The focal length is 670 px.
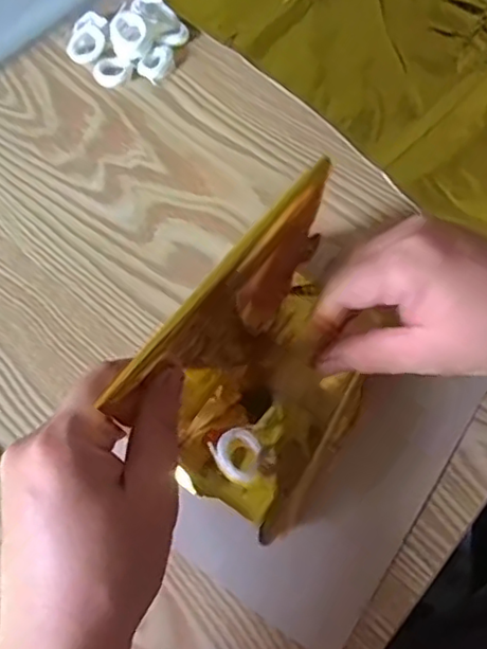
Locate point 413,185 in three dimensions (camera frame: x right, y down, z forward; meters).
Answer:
(0.111, -0.090, 0.432)

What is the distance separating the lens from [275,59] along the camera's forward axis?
48.1cm

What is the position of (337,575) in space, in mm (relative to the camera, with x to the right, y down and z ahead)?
(47, 125, 339)

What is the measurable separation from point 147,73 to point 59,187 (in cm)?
11.0

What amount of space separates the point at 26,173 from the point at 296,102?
192 millimetres

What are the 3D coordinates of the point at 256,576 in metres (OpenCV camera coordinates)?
(0.007, 0.125, 0.341)

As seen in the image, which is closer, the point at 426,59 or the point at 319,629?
the point at 319,629

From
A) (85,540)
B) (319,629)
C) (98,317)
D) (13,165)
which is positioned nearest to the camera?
(85,540)

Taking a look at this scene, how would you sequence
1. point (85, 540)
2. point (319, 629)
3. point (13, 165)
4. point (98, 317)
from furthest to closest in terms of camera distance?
point (13, 165) → point (98, 317) → point (319, 629) → point (85, 540)

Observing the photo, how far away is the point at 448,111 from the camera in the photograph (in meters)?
0.447

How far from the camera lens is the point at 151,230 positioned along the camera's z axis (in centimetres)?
43.2

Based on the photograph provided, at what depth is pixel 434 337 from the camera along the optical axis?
0.966 ft

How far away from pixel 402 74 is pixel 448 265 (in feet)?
0.752

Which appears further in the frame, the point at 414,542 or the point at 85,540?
the point at 414,542

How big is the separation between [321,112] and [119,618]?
1.137 feet

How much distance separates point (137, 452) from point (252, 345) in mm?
82

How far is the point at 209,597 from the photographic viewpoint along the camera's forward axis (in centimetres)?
34.1

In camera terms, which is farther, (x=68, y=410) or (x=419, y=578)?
(x=419, y=578)

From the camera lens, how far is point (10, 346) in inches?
15.85

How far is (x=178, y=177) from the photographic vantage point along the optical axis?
448 millimetres

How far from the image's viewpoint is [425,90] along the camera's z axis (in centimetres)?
45.4

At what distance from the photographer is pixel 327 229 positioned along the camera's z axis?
0.424 meters

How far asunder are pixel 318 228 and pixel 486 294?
0.163 m
